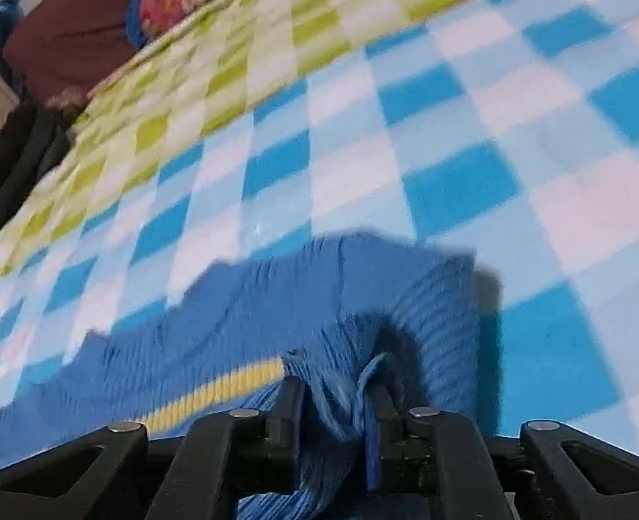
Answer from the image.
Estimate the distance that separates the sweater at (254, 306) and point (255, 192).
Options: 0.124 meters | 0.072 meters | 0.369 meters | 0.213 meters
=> 0.124 meters
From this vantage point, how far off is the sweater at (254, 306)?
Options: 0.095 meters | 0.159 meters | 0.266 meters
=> 0.266 meters
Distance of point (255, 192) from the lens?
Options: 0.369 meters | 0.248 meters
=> 0.369 meters
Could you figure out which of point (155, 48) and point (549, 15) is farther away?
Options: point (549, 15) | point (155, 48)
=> point (155, 48)
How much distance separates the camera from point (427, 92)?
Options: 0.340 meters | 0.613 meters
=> 0.340 meters
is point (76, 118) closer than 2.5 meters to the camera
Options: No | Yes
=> Yes
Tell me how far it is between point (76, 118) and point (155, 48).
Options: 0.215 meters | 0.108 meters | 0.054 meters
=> 0.215 meters
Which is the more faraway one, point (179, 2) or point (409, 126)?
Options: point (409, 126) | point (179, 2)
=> point (179, 2)
